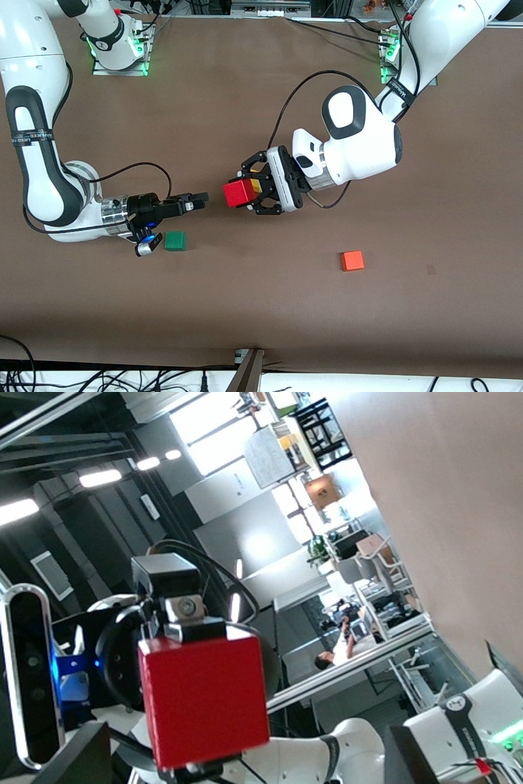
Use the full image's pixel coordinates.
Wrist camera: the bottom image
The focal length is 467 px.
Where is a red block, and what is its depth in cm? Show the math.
Position in the image: (203, 696)
Edge pixels: (198, 642), (211, 760)
Apparent size = √((211 - 198)² + (760 - 642)²) = 119 px
True size ≈ 6.3 cm
Depth = focal length · true size / apparent size = 467 · 6.3 / 119 = 24.7 cm
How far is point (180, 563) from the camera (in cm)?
30.6
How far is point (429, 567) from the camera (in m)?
1.147
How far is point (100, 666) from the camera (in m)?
0.334
